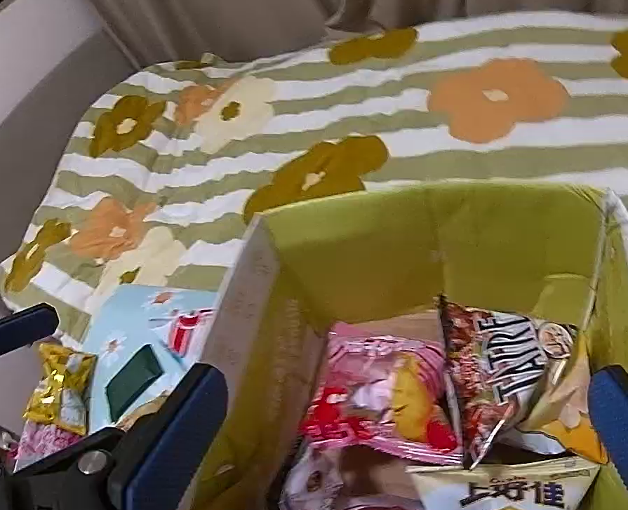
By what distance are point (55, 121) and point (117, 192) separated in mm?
558

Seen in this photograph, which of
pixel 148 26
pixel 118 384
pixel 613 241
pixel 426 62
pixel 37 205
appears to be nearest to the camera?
pixel 613 241

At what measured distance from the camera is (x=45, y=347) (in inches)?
19.60

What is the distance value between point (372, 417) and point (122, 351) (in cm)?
39.1

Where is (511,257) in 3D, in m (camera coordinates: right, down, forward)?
(0.139, 0.002, 0.283)

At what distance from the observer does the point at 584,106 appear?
25.63 inches

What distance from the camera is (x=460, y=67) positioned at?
867 mm

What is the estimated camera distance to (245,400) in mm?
284

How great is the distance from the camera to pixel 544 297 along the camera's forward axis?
0.292 m

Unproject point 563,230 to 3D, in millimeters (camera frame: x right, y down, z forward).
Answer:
(163, -16, 249)

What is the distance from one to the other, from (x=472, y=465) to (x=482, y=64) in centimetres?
88.6

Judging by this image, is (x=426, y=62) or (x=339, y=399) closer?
(x=339, y=399)

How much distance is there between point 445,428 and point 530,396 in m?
0.056

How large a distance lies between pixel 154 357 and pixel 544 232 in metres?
0.431

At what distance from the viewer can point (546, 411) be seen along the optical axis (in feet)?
0.663

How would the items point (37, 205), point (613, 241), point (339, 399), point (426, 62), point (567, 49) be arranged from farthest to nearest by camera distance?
point (37, 205)
point (426, 62)
point (567, 49)
point (339, 399)
point (613, 241)

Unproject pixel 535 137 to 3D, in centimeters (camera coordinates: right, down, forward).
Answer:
(38.3, -21.1, 66.7)

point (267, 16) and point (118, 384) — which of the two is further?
point (267, 16)

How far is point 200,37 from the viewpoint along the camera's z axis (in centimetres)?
158.6

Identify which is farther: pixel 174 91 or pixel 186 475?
pixel 174 91

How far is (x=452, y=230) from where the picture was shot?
0.941ft

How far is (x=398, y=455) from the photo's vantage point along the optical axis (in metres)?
0.236

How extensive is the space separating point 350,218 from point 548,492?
0.709 ft
